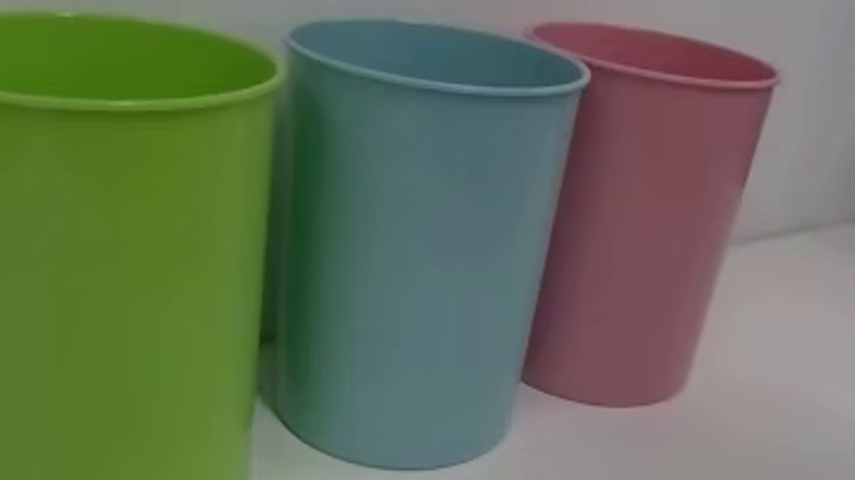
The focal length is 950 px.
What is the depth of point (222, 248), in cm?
40.6
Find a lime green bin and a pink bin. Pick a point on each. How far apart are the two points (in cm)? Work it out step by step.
Lime green bin: at (78, 267), depth ≈ 37.6 cm
Pink bin: at (642, 210), depth ≈ 57.0 cm
Offset across the image ≈ 26.4 cm
Depth offset = 57.0 − 37.6 = 19.4 cm
Distance = √(offset across the image² + depth offset²) = √(26.4² + 19.4²) = 32.8 cm
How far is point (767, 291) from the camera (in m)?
0.847
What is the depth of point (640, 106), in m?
0.545
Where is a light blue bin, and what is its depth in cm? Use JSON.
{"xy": [411, 243], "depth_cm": 47.4}
